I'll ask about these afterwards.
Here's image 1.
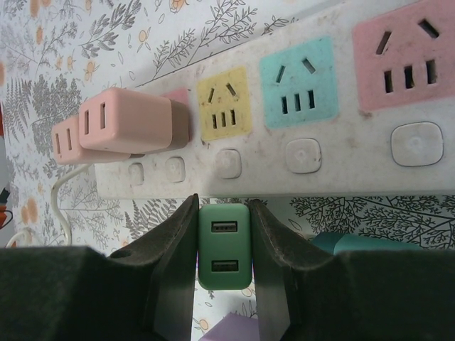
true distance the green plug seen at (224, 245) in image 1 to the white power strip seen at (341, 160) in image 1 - 6.5 centimeters
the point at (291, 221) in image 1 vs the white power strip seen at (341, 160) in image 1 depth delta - 4.9 centimeters
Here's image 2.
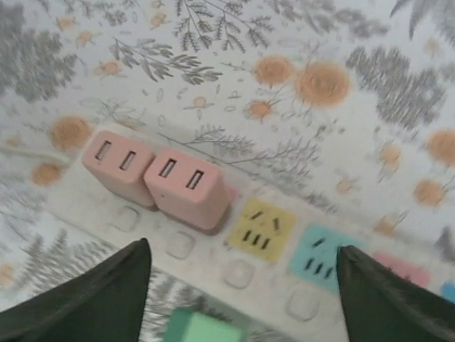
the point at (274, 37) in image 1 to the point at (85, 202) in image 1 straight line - 28.4 centimeters
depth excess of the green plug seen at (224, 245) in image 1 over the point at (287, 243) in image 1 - 4.5 centimeters
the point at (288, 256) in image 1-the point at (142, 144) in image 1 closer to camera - The point at (288, 256) in image 1
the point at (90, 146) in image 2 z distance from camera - 25.5 centimeters
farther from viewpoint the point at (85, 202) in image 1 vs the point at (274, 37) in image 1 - The point at (85, 202) in image 1
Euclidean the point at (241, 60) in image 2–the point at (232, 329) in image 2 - 21.8 centimeters
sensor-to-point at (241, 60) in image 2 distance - 36.1 centimeters
